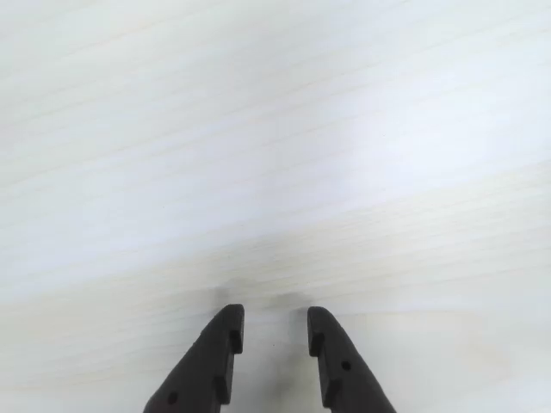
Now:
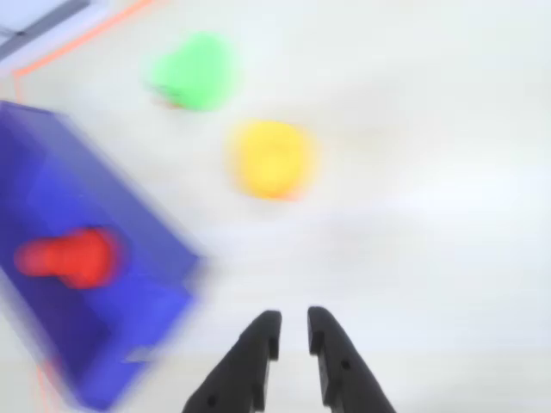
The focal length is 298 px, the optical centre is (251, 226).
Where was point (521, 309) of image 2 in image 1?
[344, 140]
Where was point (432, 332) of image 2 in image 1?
[237, 191]
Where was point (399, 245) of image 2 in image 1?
[190, 73]
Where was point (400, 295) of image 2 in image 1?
[196, 147]
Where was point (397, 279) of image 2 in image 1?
[191, 124]
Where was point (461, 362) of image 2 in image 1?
[274, 224]
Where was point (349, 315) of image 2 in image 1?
[133, 187]
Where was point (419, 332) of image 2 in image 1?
[222, 194]
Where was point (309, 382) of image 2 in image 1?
[86, 292]
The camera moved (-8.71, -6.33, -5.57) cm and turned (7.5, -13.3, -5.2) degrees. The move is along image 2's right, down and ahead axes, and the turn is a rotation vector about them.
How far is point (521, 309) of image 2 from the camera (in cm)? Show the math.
Same point in image 1: (344, 140)
Lens distortion: small
Without the rotation = (344, 140) rotated by (-7.5, 13.3, 5.2) degrees = (430, 187)
Shift in y = 187 - 309 = -122 px
Pixels from centre = 187 - 226 = -39 px
Depth = (focal length * move down - pixels from centre * move ahead) / shift = (298 * (-6.33) - (-39) * (-5.57)) / (-122) = (-1886.34 - 217.23) / (-122) = -2103.57 / (-122) = 17.2 cm
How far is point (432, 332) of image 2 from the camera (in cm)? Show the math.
Same point in image 1: (237, 191)
Lens distortion: small
Without the rotation = (237, 191) rotated by (-7.5, 13.3, 5.2) degrees = (308, 232)
Shift in x = 308 - 432 = -124 px
Pixels from centre = 308 - 251 = 57 px
Depth = (focal length * move right - pixels from centre * move ahead) / shift = (298 * (-8.71) - 57 * (-5.57)) / (-124) = (-2595.58 - (-317.49)) / (-124) = -2278.09 / (-124) = 18.4 cm
